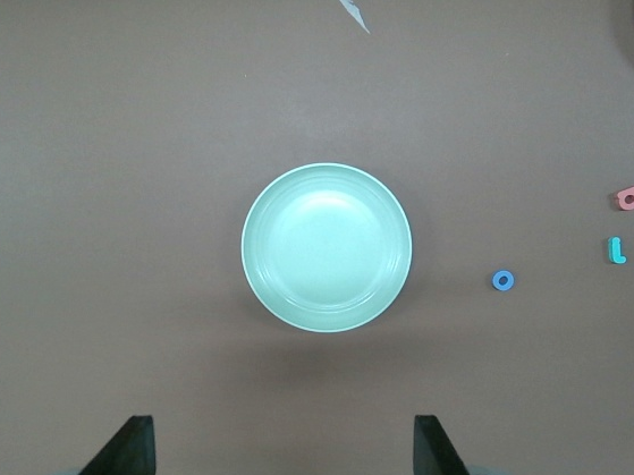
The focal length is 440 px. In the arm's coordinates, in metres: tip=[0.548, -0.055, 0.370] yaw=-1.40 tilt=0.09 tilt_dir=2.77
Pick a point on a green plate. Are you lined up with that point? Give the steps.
Green plate: pixel (326, 237)
Spot straight below the gripper: (318, 259)
Gap right in the image ≈ 0.009 m
Gap up in the image ≈ 0.027 m
Image right, in the arm's axes = (cos(yaw), sin(yaw)) = (cos(-1.40), sin(-1.40)) = (0.170, -0.985)
Image up, in the arm's axes = (-sin(yaw), cos(yaw)) = (0.985, 0.170)
Move = gap right × image right + gap up × image up = 0.009 × (0.170, -0.985) + 0.027 × (0.985, 0.170) = (0.028, -0.004) m
Target = tip + move = (0.548, -0.055) + (0.028, -0.004) = (0.576, -0.059) m
Distance to move = √(0.028² + (-0.004)²) = 0.028 m
Lined up (within 0.02 m)? 0.028 ≥ 0.02, so no
